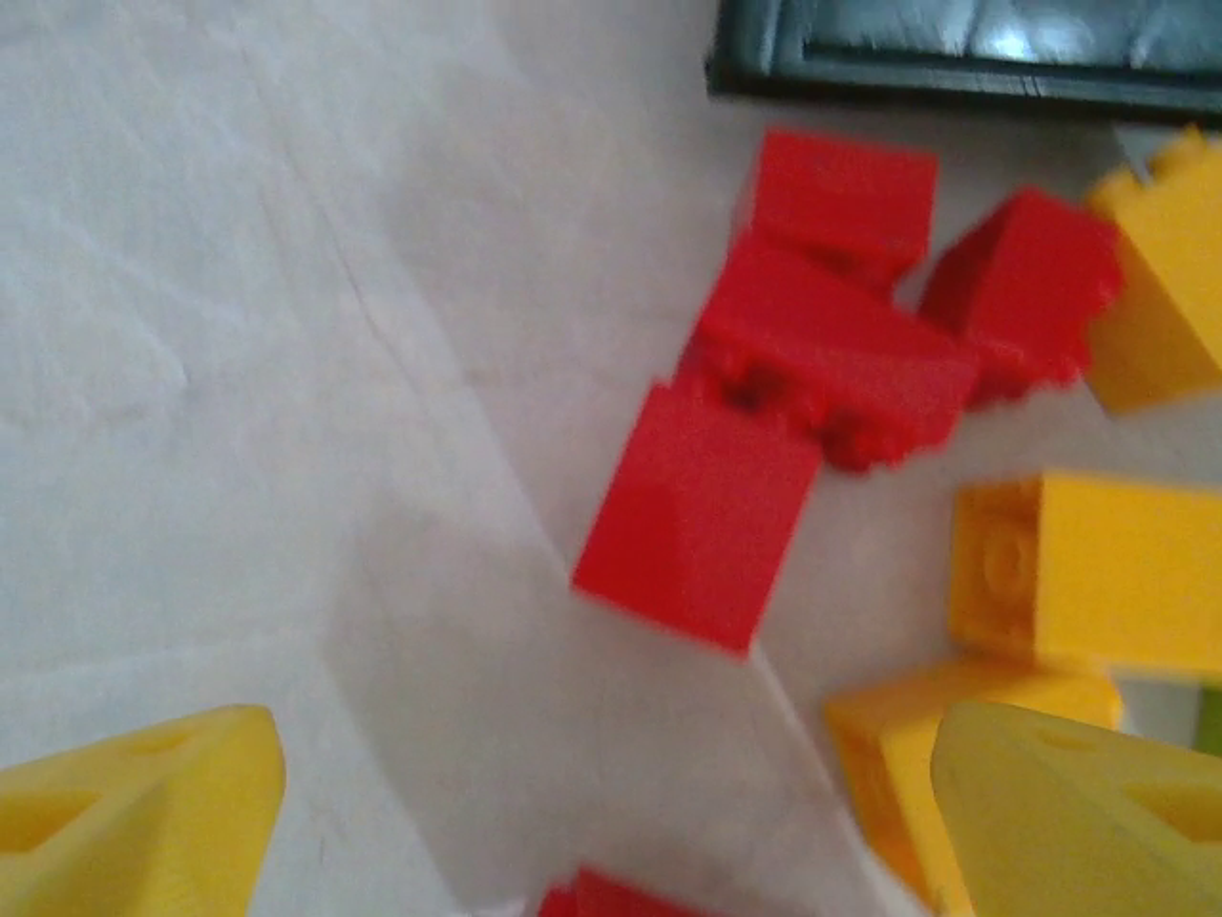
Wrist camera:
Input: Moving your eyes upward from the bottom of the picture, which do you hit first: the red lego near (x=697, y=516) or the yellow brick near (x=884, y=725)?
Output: the yellow brick
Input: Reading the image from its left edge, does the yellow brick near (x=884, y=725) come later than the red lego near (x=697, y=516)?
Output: yes
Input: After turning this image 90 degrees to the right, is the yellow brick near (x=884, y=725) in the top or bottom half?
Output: bottom
